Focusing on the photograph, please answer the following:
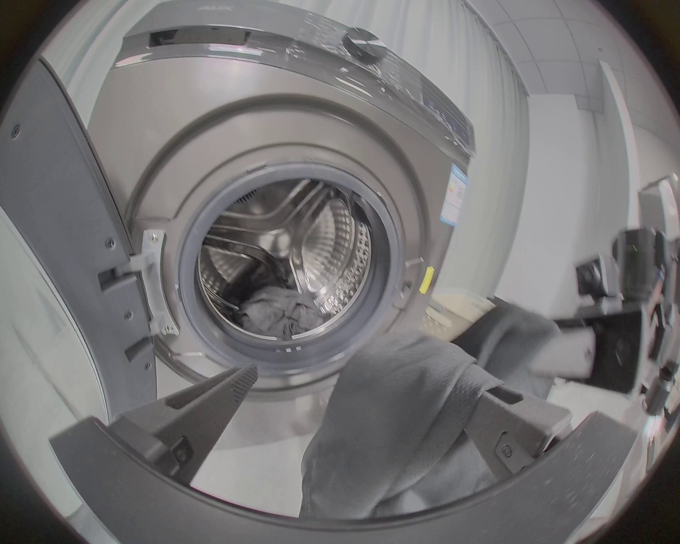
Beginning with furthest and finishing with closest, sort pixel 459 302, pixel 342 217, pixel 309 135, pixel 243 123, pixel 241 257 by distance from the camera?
pixel 459 302, pixel 342 217, pixel 241 257, pixel 309 135, pixel 243 123

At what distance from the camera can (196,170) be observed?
0.463ft

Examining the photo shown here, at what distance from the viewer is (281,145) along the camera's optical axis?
17.1 cm

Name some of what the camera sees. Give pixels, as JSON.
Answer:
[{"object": "dark cloth", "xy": [397, 418]}]

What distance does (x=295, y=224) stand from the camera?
1.592 feet

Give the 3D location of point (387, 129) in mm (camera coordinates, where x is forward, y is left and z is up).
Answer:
(202, -63, 188)

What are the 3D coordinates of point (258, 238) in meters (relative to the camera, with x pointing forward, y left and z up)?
(0.458, 0.216, 0.086)

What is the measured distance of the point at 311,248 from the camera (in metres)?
0.548

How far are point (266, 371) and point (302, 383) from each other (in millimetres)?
86

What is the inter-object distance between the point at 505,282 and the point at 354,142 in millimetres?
2663

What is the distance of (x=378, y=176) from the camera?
236 millimetres

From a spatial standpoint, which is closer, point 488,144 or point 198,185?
point 198,185

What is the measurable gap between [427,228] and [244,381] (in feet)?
1.105

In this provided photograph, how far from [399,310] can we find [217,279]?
0.488 metres

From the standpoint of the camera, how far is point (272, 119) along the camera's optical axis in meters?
0.153

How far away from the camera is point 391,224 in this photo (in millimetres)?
269

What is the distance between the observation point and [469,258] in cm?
127.2

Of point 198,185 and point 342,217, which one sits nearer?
point 198,185
